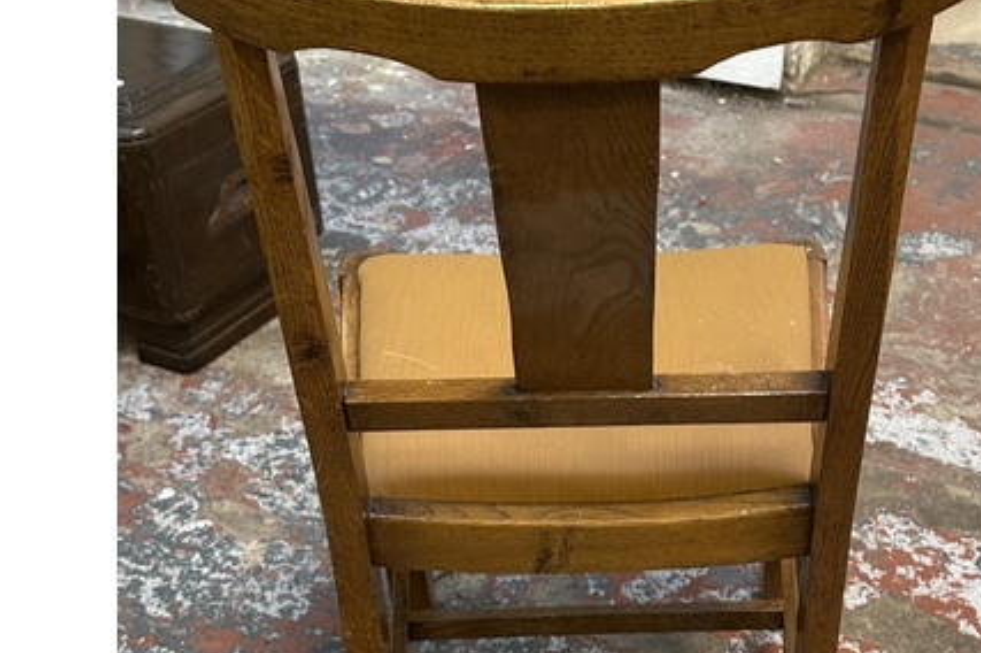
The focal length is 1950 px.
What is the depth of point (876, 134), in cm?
126.5
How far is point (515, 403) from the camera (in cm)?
138.1
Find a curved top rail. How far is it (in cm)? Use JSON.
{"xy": [573, 8], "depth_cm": 117.7}
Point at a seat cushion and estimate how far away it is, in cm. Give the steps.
Location: (586, 461)
Opposite edges: (352, 369), (816, 364)
Span in pixels = sqrt((816 - 352)**2 + (369 - 364)**2) = 464 px
Real span ~ 37.6 cm
Depth = focal length * real span / span in pixels = 1950 * 37.6 / 464 = 158.0 cm
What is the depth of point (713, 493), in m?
1.473
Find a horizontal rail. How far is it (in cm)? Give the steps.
Location: (589, 403)
Opposite edges: (345, 408), (828, 398)
Span in pixels = sqrt((828 - 345)**2 + (408 - 398)**2) = 483 px
Real span ~ 34.3 cm
Depth = focal length * real span / span in pixels = 1950 * 34.3 / 483 = 138.5 cm
